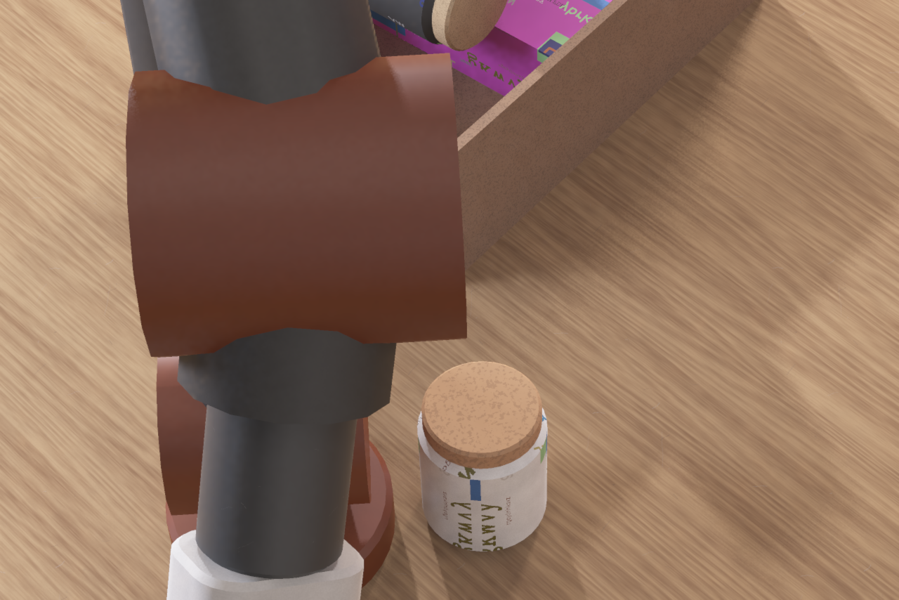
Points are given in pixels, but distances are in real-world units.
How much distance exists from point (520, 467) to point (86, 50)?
55.8 cm

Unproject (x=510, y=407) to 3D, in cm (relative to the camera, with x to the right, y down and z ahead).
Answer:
(3.6, 6.3, 128.8)

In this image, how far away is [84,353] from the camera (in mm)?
1454

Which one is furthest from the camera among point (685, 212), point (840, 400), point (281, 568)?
point (685, 212)

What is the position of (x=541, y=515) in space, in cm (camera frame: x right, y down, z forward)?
(5.7, 13.3, 134.6)

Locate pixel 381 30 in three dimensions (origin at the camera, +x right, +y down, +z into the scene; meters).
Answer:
(-0.052, -0.203, 1.644)

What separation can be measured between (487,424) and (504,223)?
10.12 inches

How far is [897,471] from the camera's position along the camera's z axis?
137.3cm

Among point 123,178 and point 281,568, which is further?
point 123,178

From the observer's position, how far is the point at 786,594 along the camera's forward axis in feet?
4.32

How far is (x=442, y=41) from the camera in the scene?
1509 millimetres

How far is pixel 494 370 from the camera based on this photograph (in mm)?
1306

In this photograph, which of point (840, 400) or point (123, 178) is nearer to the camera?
point (840, 400)

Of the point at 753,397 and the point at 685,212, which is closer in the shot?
the point at 753,397

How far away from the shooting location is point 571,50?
1455 mm

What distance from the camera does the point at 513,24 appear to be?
1.55 metres

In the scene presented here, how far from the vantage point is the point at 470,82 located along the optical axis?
1.60 metres

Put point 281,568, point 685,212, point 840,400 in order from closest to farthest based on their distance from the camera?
point 281,568
point 840,400
point 685,212

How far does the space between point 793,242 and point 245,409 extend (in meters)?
0.78

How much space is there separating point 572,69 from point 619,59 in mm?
64

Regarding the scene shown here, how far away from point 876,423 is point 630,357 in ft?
0.54

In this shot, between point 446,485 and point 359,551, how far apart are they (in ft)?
0.22

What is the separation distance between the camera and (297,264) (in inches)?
29.80
